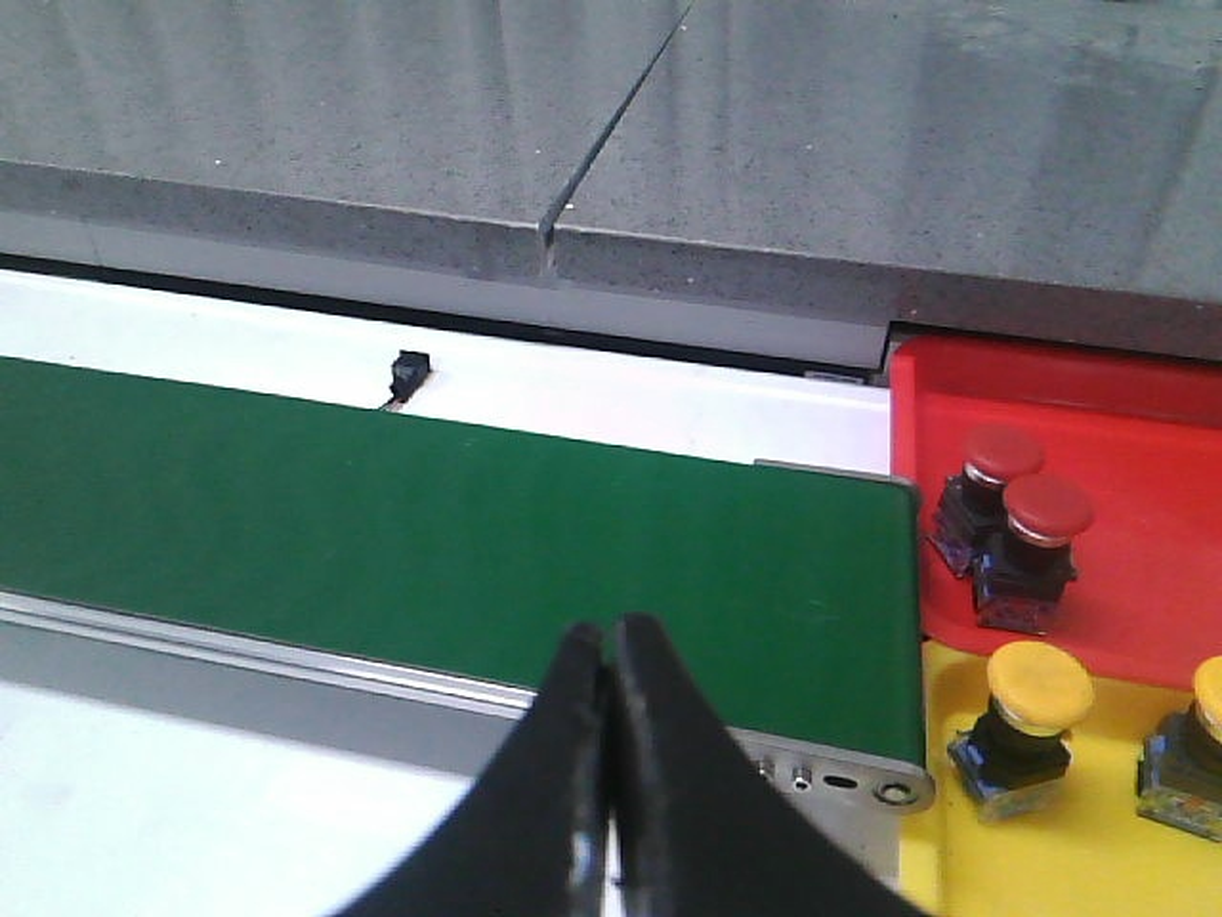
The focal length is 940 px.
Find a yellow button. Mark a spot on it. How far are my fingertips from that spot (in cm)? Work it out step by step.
Where the fingertips would meet: at (629, 694), depth ≈ 11.7 cm
Yellow button: at (1041, 688), depth ≈ 34.9 cm
Ahead = object depth - fingertip depth = 34.9 - 11.7 = 23.2 cm
Right of the fingertips ≈ 15.8 cm
Down from the fingertips ≈ 6.1 cm
Straight-line distance = √(ahead² + right² + down²) = √(23.2² + 15.8² + 6.1²) = 28.7 cm
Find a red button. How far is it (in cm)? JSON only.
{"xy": [999, 449], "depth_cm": 45.1}
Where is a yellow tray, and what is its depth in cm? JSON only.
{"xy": [1083, 858], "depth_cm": 37.7}
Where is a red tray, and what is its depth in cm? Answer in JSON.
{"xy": [1127, 425], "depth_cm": 58.5}
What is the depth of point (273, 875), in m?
0.38
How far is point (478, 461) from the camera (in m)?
0.46
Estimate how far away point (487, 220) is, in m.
0.60
